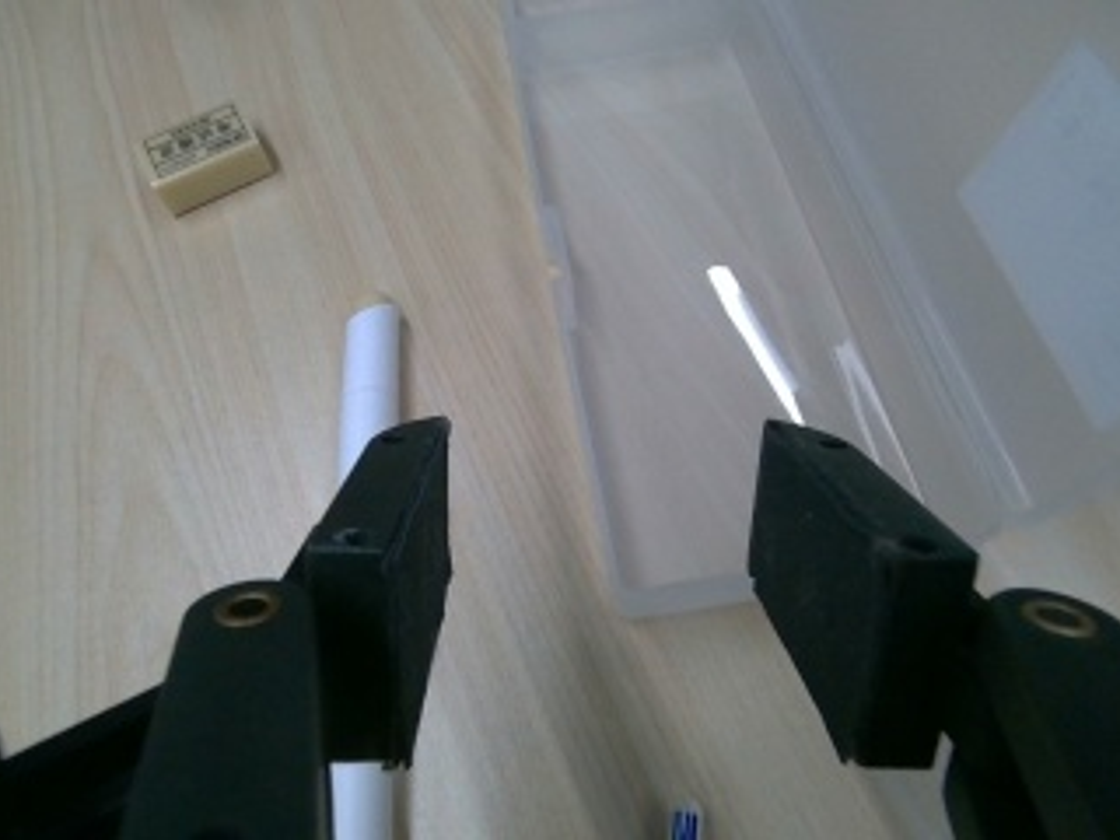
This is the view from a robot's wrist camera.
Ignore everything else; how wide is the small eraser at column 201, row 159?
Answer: The small eraser at column 201, row 159 has a width of 3.1 cm.
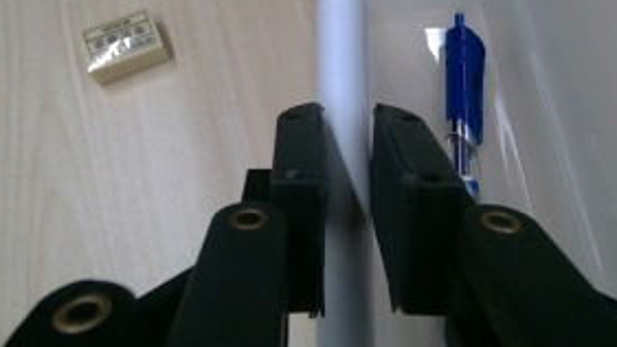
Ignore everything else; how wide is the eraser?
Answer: The eraser has a width of 3.1 cm.
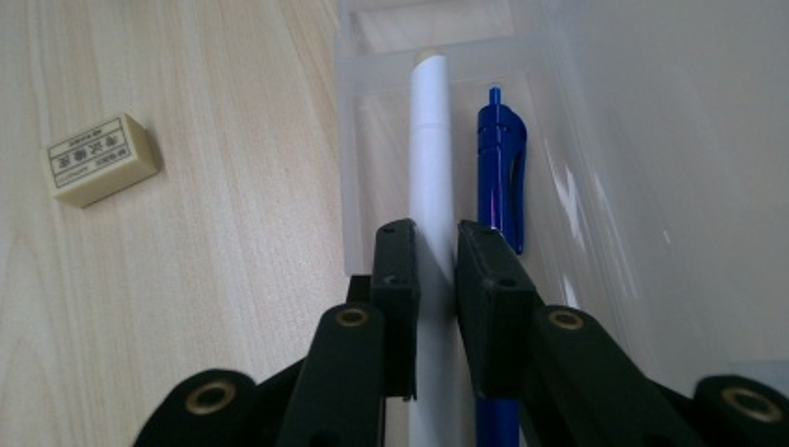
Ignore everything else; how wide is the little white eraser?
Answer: The little white eraser has a width of 2.4 cm.
